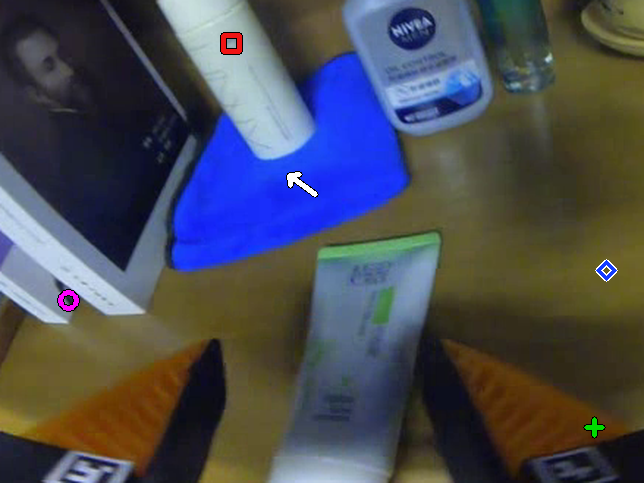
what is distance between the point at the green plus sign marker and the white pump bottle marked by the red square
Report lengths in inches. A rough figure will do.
9 in
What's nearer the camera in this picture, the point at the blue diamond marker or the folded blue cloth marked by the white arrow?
the point at the blue diamond marker
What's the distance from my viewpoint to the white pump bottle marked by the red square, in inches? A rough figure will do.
8 in
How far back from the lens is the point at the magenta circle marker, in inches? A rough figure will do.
10 in
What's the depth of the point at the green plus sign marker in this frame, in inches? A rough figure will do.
4 in
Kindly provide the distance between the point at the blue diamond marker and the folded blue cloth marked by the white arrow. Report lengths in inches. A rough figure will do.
6 in
